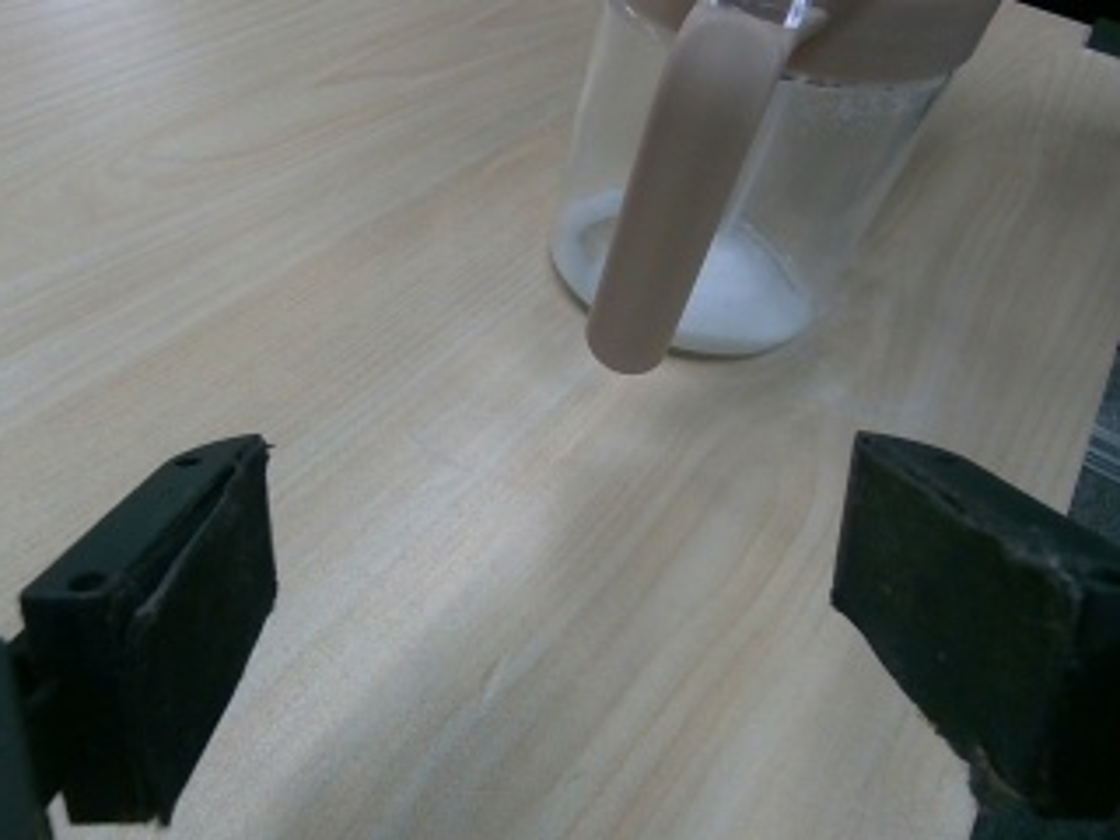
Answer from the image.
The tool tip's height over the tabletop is 45 millimetres.
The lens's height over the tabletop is 135 millimetres.
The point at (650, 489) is 0 millimetres above the tabletop.
